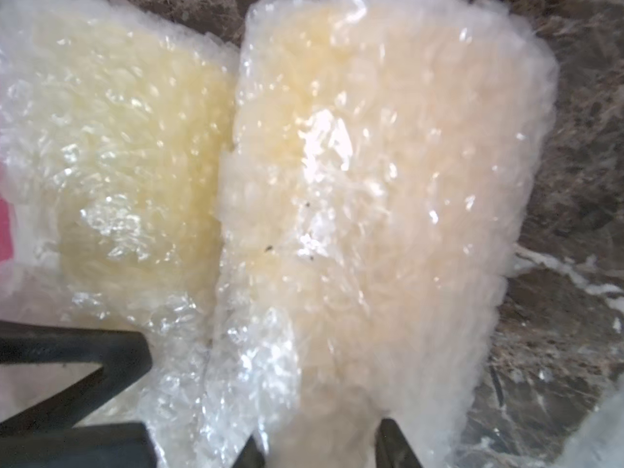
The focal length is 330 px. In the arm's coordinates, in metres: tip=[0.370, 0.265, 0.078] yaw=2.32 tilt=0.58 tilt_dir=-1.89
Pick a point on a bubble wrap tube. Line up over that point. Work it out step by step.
Bubble wrap tube: pixel (393, 121)
Going straight down, the gripper lands at: (367, 371)
Gap right in the picture ~ 0.021 m
Gap up in the picture ~ 0.077 m
Picture right, in the arm's axes = (cos(yaw), sin(yaw)) = (cos(2.32), sin(2.32)) = (-0.681, 0.732)
Picture up, in the arm's axes = (-sin(yaw), cos(yaw)) = (-0.732, -0.681)
Move = gap right * picture right + gap up * picture up = 0.021 * (-0.681, 0.732) + 0.077 * (-0.732, -0.681) = (-0.071, -0.037) m
Goal = tip + move = (0.370, 0.265) + (-0.071, -0.037) = (0.299, 0.228) m
Distance to move = sqrt((-0.071)**2 + (-0.037)**2) = 0.080 m
Lined up already (within 0.02 m)? 0.080 >= 0.02, so no
